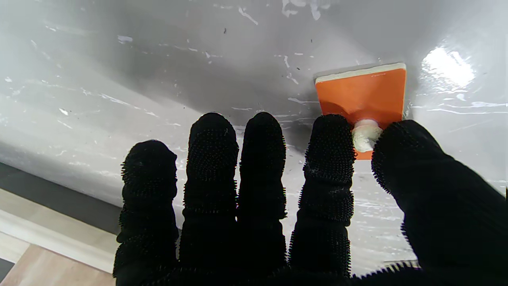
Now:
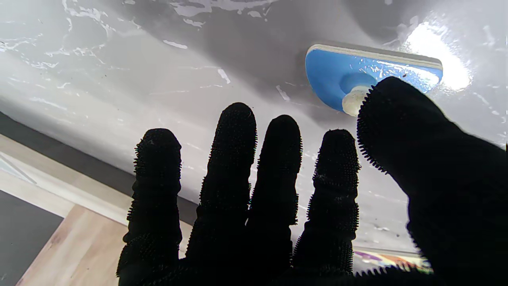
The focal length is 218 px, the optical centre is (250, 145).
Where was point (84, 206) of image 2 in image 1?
[41, 246]
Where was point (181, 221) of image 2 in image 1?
hidden
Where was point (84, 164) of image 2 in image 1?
[45, 193]
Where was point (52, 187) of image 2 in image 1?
[2, 224]
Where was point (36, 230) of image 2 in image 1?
out of view
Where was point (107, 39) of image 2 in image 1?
out of view
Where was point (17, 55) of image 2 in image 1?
out of view
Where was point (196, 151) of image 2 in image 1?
[124, 117]
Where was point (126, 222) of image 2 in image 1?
[95, 263]
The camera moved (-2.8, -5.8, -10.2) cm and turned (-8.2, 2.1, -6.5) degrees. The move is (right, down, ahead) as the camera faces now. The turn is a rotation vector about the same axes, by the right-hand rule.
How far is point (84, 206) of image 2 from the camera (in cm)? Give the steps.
In image 1: (41, 246)
Lens distortion: small
With the camera's turn undone = (41, 246) rotated by (8.2, -2.1, 6.5) degrees = (27, 189)
Disparity in x = 27 − 84 = -57 px
Pixels from centre = 27 − 250 = -223 px
Depth = (focal length × move right − pixels from centre × move ahead) ÷ disparity = (218 × (-2.8) − (-223) × (-10.2)) ÷ (-57) = (-610.4 − 2274.6) ÷ (-57) = -2885 ÷ (-57) = 50.6 cm
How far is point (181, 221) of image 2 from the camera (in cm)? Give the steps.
In image 1: hidden, so can't triangulate
Depth ≈ 57.0 cm
